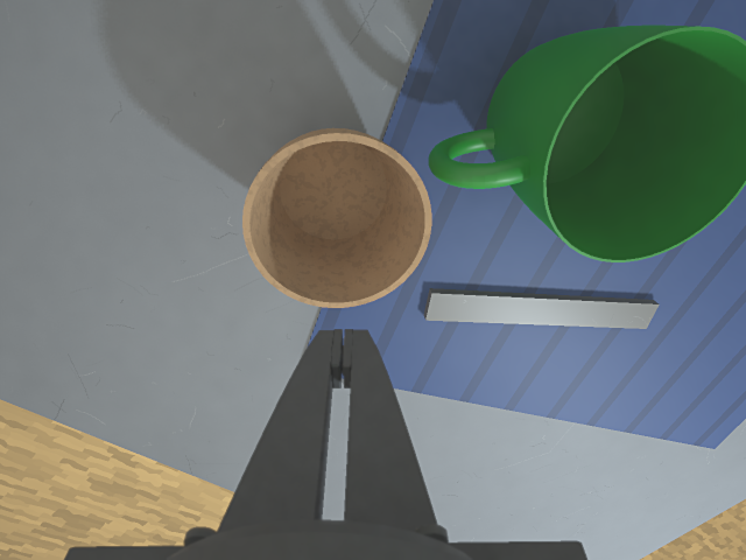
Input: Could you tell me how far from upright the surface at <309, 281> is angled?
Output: about 8°
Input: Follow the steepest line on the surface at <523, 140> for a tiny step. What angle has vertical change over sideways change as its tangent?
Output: about 89°
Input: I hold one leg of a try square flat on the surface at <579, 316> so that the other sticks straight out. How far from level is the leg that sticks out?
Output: about 90°
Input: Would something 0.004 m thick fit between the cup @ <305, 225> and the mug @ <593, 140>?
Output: yes
